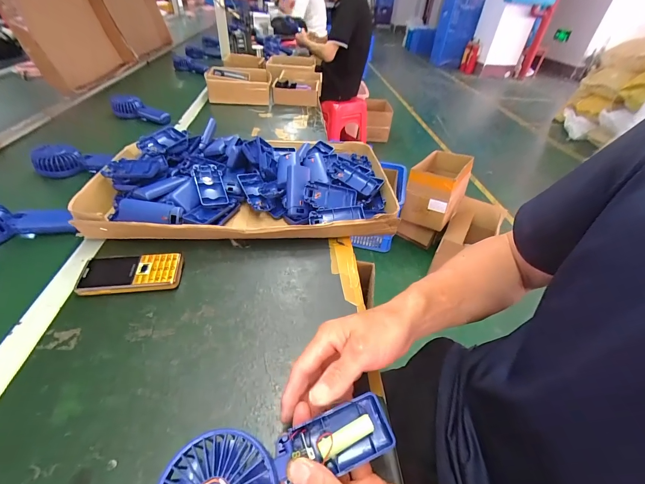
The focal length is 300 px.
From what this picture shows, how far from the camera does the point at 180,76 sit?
146.6 centimetres

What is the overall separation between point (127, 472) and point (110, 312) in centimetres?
19.4

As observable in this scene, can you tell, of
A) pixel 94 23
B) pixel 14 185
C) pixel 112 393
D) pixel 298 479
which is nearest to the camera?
pixel 298 479

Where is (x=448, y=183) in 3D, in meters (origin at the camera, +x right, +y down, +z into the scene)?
(0.559, -0.258, 1.319)

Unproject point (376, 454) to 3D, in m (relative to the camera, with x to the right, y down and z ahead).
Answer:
(0.044, 0.174, 0.242)

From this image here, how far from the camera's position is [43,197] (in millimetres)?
682

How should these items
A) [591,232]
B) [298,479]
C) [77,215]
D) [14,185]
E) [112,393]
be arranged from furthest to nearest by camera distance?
1. [14,185]
2. [77,215]
3. [112,393]
4. [591,232]
5. [298,479]

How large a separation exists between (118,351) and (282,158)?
0.404 metres

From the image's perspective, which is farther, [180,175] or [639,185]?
[180,175]

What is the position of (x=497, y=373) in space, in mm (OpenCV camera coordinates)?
(194, 147, 330)

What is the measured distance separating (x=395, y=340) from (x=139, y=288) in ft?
1.108

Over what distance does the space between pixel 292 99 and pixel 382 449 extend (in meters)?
1.095

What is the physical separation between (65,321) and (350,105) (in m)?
1.900

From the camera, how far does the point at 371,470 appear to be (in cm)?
25.1

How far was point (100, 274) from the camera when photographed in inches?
16.05

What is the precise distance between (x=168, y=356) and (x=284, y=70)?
1222 mm

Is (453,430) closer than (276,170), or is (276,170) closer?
(453,430)

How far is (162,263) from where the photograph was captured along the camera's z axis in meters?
0.422

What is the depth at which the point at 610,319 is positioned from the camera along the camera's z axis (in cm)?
21.4

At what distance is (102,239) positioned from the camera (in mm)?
476

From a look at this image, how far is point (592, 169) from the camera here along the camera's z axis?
0.972 ft

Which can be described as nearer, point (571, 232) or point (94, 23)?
point (571, 232)

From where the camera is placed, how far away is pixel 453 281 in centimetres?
34.7
